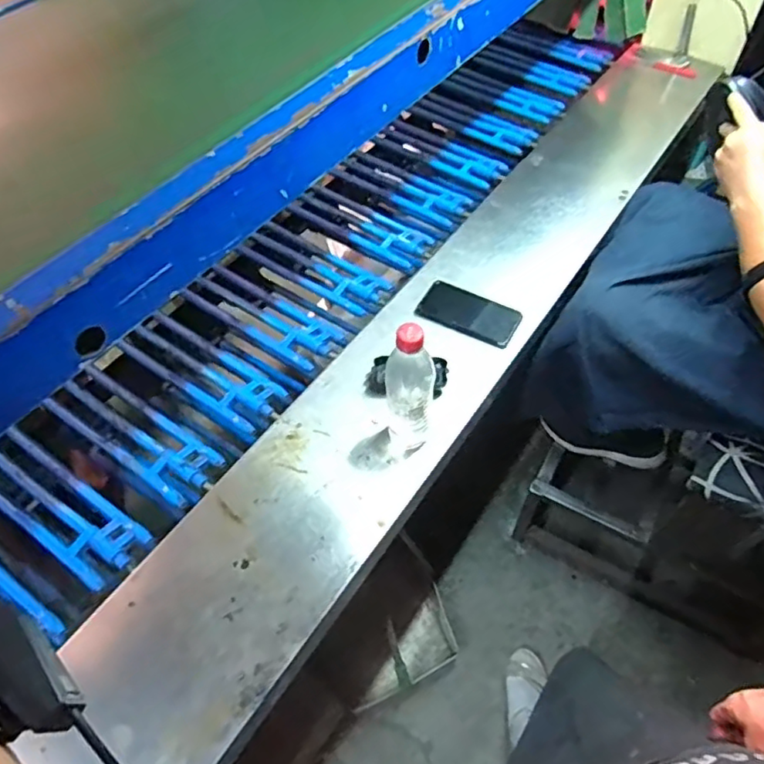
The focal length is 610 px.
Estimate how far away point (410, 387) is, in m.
0.75
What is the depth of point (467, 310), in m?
0.99
